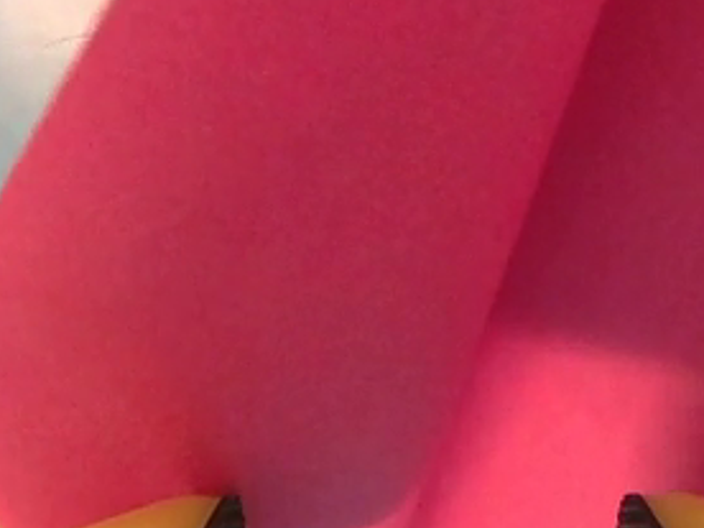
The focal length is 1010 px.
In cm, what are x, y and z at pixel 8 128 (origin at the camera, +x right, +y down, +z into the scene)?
(-5.2, -2.1, 15.4)

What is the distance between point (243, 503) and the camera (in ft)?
0.332

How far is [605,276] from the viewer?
3.70 inches

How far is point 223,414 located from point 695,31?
54 mm

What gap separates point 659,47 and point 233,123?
3.7 centimetres

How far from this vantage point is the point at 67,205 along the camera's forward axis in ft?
0.297

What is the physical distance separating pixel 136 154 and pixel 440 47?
28 mm

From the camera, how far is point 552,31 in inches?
3.16

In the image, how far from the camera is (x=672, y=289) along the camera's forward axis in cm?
9.1

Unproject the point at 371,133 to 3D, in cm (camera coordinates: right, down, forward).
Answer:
(0.2, -1.1, 8.4)

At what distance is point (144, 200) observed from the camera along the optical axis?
0.291ft

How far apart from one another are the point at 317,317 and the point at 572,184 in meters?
0.027

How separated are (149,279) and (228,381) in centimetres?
1.2

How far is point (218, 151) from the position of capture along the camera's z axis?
86 millimetres

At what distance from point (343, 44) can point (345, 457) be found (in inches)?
1.55

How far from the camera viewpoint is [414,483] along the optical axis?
101 mm

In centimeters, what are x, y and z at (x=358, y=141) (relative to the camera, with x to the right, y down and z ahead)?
(0.1, -1.0, 8.4)

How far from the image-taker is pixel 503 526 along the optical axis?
0.368ft
